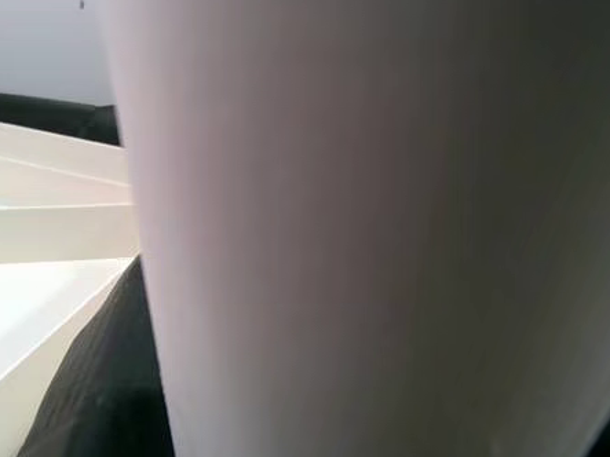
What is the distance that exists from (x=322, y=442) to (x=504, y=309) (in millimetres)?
23

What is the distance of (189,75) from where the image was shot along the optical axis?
46mm

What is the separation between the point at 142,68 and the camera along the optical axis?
0.05 m

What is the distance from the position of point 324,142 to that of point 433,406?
29 millimetres

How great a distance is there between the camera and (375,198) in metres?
0.05

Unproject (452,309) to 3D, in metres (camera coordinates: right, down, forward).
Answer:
(0.013, 0.007, 0.051)

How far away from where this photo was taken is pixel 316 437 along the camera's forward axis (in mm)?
59

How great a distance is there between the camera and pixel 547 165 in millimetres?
45

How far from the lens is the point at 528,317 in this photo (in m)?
0.05

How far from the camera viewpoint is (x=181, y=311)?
0.06 metres

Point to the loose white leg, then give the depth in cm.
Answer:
(380, 178), 4.6 cm

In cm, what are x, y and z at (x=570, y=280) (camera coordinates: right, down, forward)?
(2.4, 0.5, 5.2)

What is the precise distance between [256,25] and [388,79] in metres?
0.01

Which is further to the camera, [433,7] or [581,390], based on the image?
[581,390]

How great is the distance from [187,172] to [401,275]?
0.02 meters

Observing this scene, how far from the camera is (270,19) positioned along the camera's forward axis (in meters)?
0.04
